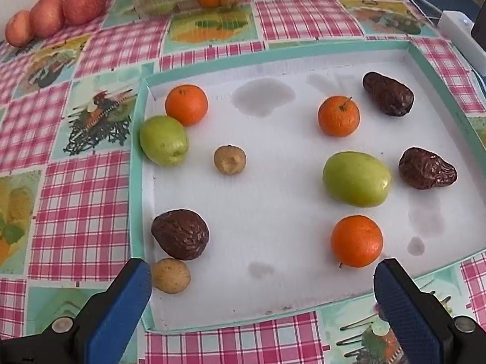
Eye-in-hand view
From the camera's view, which side of the power strip should you push, right or left, to slide it toward the green fruit seen at 357,179?
Answer: right
If the image were rotated a full 360 degrees, which side would the green fruit seen at 357,179 be on, left or right?
Answer: right
Sliding the power strip straight sideways out of the frame, which way is the shorter trip, left or right?
Answer: right
Would it be a mistake to say the shallow white tray seen at 268,262 is bigger than the orange seen at 357,237?
Answer: no
Reading the image from its top edge downward, does the power strip come after the orange seen at 357,237?
Answer: no
If you resized a life-size image of the orange seen at 357,237 to match the actual dimensions of the shallow white tray seen at 268,262, would you be shrinking it?
Answer: no
